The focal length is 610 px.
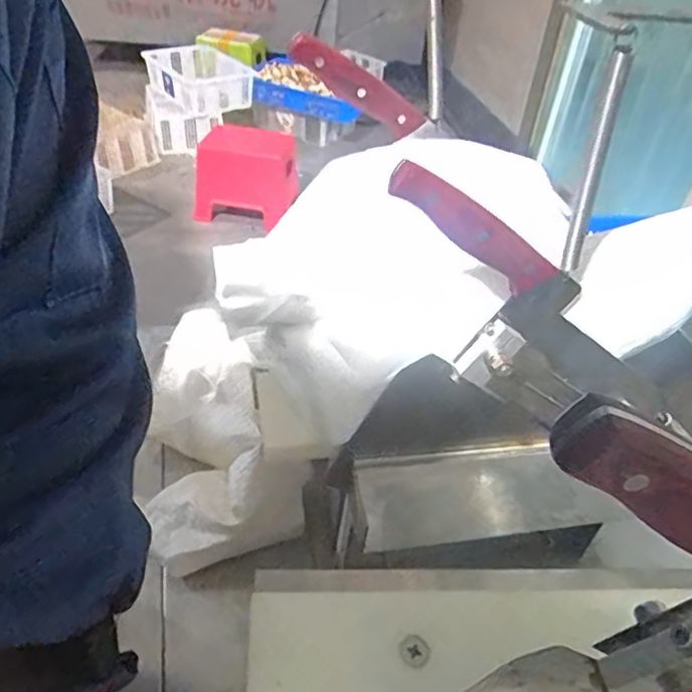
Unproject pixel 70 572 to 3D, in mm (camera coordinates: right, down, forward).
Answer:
(-134, 110, 296)

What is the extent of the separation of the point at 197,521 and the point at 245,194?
1.83 m

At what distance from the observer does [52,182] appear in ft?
0.85

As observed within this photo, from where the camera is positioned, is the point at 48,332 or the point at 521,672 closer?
the point at 48,332

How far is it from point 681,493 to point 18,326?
10.38 inches

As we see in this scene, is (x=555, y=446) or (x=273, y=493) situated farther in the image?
(x=273, y=493)

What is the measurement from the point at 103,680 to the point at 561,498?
35.0 cm

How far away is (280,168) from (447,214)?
6.515 ft

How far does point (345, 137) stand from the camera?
267.8cm

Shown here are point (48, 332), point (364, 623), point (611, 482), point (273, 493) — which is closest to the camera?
point (611, 482)

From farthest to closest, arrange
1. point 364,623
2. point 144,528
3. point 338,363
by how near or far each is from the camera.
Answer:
point 338,363 > point 364,623 > point 144,528

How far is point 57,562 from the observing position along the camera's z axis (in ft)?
0.96

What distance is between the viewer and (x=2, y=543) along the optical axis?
279 millimetres

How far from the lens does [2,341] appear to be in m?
0.27

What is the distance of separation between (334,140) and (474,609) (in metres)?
2.56

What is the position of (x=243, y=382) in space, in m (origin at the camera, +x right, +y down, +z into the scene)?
(-0.109, 0.039, 0.652)

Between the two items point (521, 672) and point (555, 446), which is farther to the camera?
point (521, 672)

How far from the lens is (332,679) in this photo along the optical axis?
1.090 feet

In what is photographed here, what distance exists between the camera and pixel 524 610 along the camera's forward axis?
0.37 meters

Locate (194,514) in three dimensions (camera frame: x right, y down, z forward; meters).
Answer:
(-0.136, 0.151, 0.545)

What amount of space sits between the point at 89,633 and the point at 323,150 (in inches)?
101.72

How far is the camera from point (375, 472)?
467 mm

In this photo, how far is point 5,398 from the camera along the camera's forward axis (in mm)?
276
